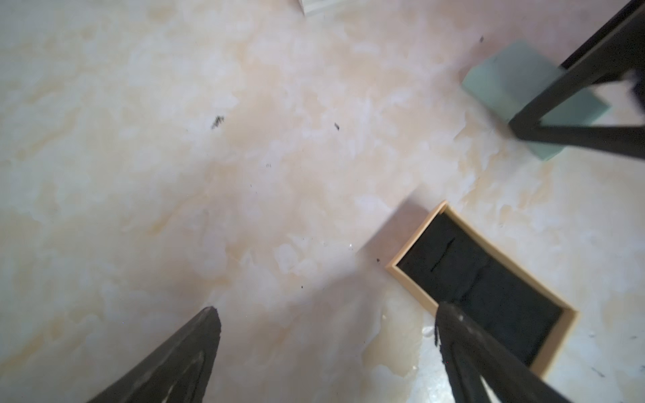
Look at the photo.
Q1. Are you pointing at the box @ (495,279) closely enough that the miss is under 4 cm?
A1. No.

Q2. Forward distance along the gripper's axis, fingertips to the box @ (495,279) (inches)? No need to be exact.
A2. 1

